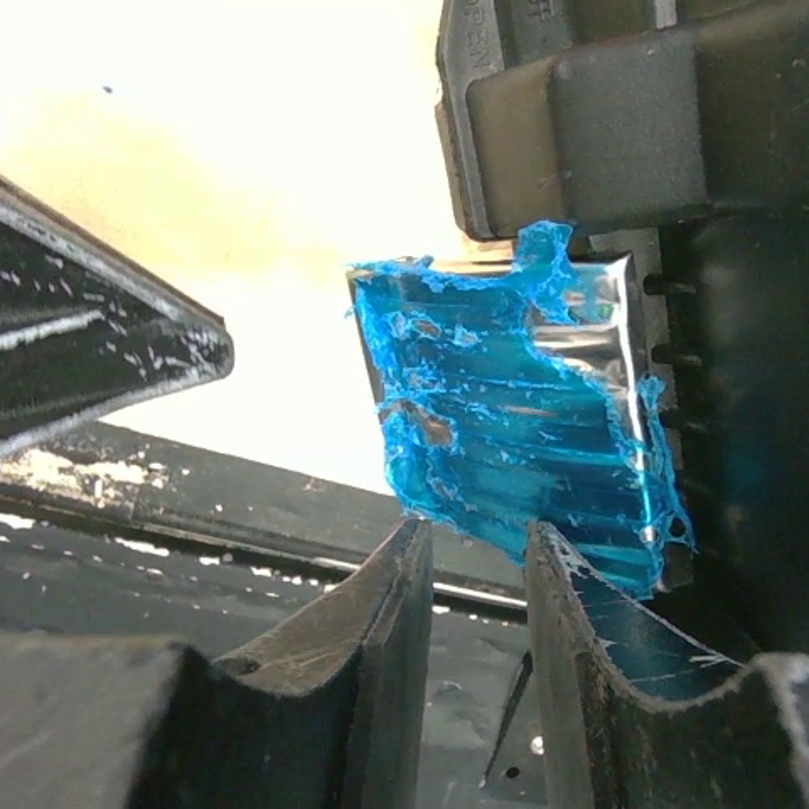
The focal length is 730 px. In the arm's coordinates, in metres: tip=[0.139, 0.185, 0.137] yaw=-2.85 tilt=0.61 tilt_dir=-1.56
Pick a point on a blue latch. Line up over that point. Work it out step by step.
Blue latch: pixel (504, 405)
Spot straight below the gripper: (466, 511)
Offset right in the picture ≈ 0.005 m
Offset up in the picture ≈ 0.028 m
Picture right, in the arm's axes = (cos(yaw), sin(yaw)) = (cos(-2.85), sin(-2.85)) = (-0.958, -0.287)
Picture up, in the arm's axes = (-sin(yaw), cos(yaw)) = (0.287, -0.958)
Move = offset right · picture right + offset up · picture up = 0.005 · (-0.958, -0.287) + 0.028 · (0.287, -0.958) = (0.003, -0.028) m
New position = tip + move = (0.139, 0.185) + (0.003, -0.028) = (0.142, 0.157) m
Distance to move = √(0.003² + (-0.028)²) = 0.028 m
Already lined up (within 0.02 m)? 0.028 ≥ 0.02, so no
